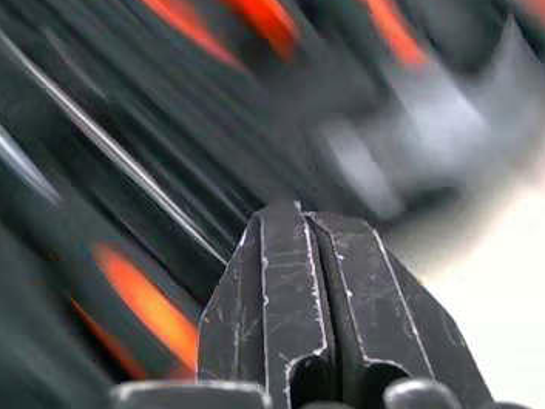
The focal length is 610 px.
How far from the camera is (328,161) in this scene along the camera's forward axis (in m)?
0.186

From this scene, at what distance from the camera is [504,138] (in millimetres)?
202

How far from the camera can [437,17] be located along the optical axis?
225mm

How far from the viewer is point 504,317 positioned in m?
0.200

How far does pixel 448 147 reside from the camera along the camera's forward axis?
7.73 inches

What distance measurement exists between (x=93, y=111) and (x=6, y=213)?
3.9cm

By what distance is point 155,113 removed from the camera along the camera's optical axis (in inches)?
6.83

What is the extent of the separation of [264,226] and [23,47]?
0.125 m

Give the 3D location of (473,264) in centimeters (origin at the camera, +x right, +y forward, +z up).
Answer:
(6.8, 20.7, -2.0)

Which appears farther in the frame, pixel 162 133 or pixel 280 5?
pixel 280 5

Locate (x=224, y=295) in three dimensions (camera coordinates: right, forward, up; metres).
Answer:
(-0.006, 0.076, -0.011)

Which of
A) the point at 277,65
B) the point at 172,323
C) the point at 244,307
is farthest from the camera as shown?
the point at 277,65

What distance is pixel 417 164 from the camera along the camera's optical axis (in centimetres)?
19.1

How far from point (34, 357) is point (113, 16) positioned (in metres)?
0.103

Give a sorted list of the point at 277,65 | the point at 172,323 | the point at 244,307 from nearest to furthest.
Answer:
1. the point at 244,307
2. the point at 172,323
3. the point at 277,65

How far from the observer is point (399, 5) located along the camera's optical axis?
221 millimetres

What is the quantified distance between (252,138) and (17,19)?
79 millimetres

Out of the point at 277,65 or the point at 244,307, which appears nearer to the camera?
the point at 244,307

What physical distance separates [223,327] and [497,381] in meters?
0.145

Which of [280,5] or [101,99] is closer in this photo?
[101,99]

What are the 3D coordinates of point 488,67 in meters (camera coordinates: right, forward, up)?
(0.077, 0.219, 0.049)

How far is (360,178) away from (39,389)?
0.105 metres

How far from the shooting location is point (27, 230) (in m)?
0.155
